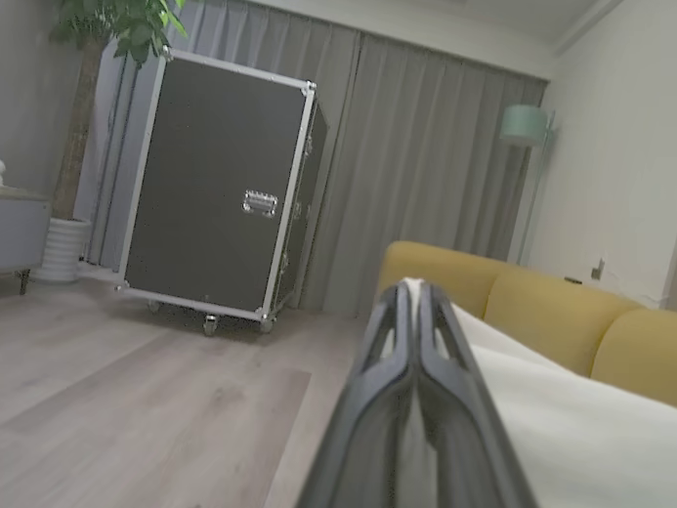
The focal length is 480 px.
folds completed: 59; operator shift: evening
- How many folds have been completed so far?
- 59 folds have been completed so far.
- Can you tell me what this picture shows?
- A robot's gripper holds some white material in a room with a large dark case on wheels, a potted plant, grey curtains and a yellow padded piece of furniture.
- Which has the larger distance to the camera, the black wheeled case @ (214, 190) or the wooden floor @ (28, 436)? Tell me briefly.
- Probably the black wheeled case.
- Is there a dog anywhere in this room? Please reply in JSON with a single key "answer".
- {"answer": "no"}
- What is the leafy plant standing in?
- A white ribbed pot
